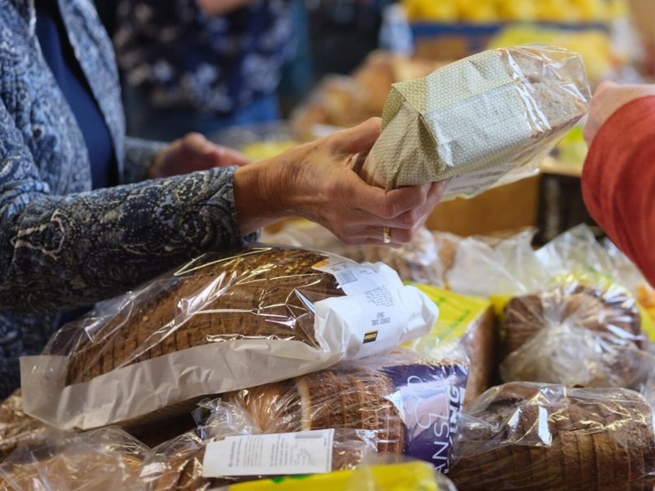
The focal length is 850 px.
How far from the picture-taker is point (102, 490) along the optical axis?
831mm

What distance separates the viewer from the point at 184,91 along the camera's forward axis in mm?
2797

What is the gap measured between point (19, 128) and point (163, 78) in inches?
68.2

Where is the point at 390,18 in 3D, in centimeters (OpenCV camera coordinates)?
(31, -114, 426)

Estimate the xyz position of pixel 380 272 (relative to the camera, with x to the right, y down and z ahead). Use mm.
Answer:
(58, 30, 942)

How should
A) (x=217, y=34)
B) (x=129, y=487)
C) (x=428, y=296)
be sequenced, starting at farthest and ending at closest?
1. (x=217, y=34)
2. (x=428, y=296)
3. (x=129, y=487)

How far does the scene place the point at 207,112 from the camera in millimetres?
2930

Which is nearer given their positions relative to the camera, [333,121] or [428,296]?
[428,296]

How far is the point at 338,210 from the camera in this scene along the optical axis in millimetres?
953

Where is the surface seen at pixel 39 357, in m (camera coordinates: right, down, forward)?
(-0.35, 0.13, 1.01)

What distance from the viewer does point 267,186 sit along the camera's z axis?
0.99m

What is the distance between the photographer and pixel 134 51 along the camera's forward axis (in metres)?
2.72

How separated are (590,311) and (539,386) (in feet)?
0.85

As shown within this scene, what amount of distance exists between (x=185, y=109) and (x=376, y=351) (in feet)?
7.07

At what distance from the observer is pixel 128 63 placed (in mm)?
2741

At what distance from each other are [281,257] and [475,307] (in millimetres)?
358

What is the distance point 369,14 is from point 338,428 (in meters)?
4.29

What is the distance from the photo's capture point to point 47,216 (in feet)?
3.21

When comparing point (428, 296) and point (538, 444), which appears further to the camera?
point (428, 296)

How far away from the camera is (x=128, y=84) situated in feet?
9.81

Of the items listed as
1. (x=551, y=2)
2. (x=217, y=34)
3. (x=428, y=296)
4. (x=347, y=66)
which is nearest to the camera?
(x=428, y=296)

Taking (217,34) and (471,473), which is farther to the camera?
(217,34)

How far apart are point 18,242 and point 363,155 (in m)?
0.41
